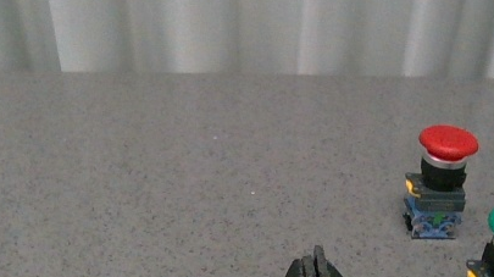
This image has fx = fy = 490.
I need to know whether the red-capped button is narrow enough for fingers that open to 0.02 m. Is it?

no

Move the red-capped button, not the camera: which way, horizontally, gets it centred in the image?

left

